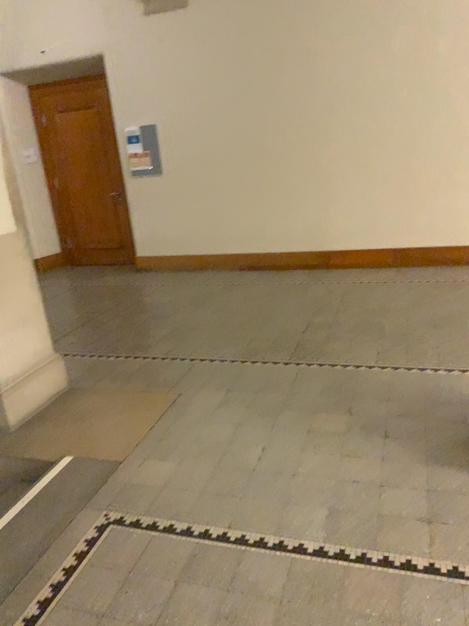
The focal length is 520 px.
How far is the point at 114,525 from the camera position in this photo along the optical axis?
226 cm

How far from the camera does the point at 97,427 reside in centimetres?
310

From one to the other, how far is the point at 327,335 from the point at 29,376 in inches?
87.5

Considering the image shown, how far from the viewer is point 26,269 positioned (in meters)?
3.32

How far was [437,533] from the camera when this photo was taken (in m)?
2.04

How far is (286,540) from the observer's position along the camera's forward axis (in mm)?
2080

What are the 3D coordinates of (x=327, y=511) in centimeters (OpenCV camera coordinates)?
(40, 88, 222)

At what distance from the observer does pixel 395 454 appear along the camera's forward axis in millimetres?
2555

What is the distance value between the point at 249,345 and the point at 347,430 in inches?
56.6

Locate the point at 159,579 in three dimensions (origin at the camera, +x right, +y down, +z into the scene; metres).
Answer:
(-0.28, 1.03, 1.95)

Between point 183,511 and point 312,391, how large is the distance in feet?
4.19

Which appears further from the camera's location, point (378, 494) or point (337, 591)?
point (378, 494)

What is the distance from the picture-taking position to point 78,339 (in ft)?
15.1

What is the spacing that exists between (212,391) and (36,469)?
1.17 meters

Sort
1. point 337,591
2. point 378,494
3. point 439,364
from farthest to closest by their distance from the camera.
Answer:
point 439,364, point 378,494, point 337,591

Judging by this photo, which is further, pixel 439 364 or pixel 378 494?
pixel 439 364

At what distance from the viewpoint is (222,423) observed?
9.91ft

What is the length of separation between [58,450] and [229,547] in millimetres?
1284

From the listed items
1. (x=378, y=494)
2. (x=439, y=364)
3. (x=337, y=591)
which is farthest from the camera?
(x=439, y=364)

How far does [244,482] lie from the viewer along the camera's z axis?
2465mm

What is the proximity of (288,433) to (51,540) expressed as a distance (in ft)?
4.23

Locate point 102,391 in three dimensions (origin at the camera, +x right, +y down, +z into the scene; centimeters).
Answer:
(-91, 59, 360)
